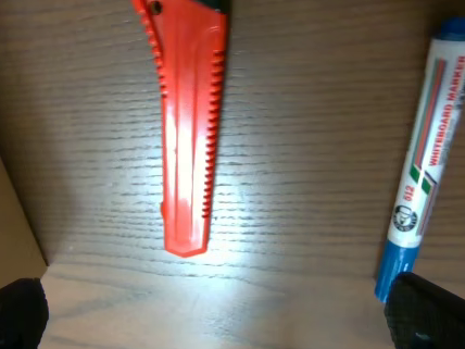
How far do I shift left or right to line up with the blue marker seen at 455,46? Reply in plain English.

To be in line with the blue marker seen at 455,46, the fingertips should slide 8.9 centimeters to the right.

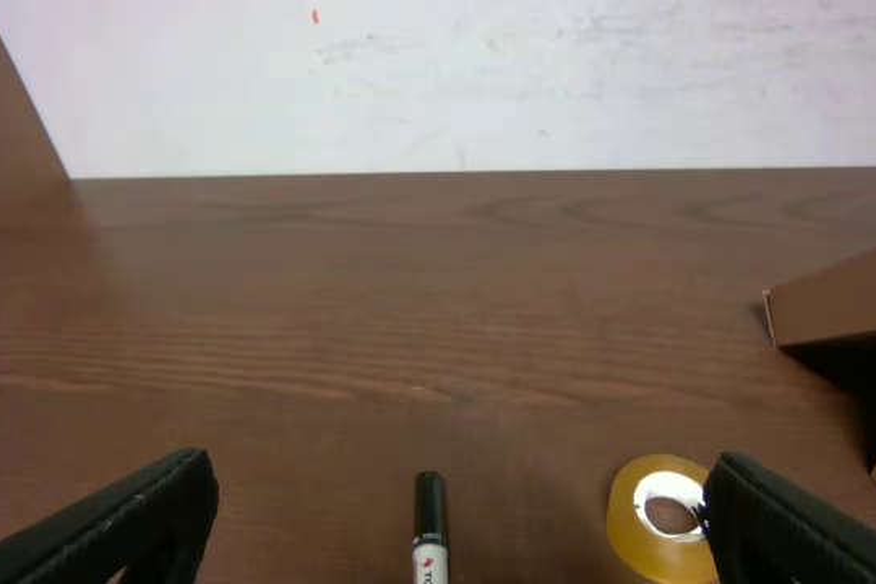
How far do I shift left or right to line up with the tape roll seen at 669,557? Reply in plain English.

To be in line with the tape roll seen at 669,557, the fingertips should slide 9.0 centimeters to the right.

